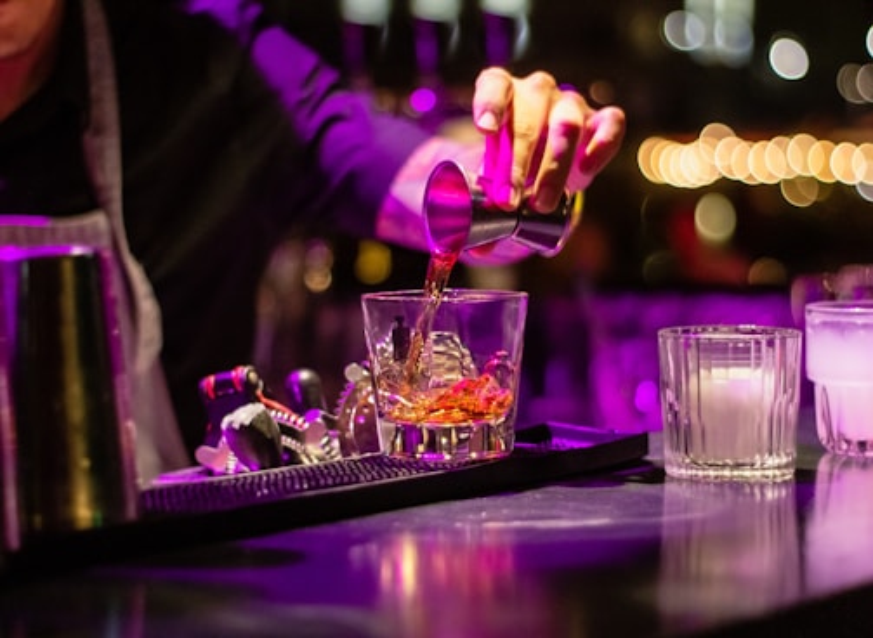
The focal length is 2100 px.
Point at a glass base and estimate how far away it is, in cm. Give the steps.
Location: (448, 441)
Opposite edges: (384, 439), (514, 441)
Size in pixels = sqrt((514 - 384)^2 + (441 - 439)^2) = 130 px
Physical size: about 6.9 cm
Depth = focal length * physical size / size in pixels = 2100 * 6.9 / 130 = 111.5 cm
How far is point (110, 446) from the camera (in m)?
0.951
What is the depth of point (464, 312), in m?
1.123
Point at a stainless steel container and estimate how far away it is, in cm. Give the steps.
Location: (486, 221)
Opposite edges: (424, 203), (571, 231)
Size in pixels = sqrt((571 - 424)^2 + (231 - 203)^2) = 150 px
Physical size: about 8.0 cm
Depth = focal length * physical size / size in pixels = 2100 * 8.0 / 150 = 112.0 cm
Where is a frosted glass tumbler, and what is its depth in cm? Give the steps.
Location: (729, 401)
Opposite edges: (724, 326), (735, 477)
Size in pixels = sqrt((735 - 724)^2 + (477 - 326)^2) = 151 px
Physical size: about 8.1 cm
Depth = focal length * physical size / size in pixels = 2100 * 8.1 / 151 = 112.6 cm
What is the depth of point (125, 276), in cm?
153.0
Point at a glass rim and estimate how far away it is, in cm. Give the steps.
Location: (446, 295)
Opposite edges: (361, 295), (526, 293)
Size in pixels = sqrt((526 - 361)^2 + (295 - 293)^2) = 165 px
Physical size: about 8.9 cm
Depth = focal length * physical size / size in pixels = 2100 * 8.9 / 165 = 113.3 cm
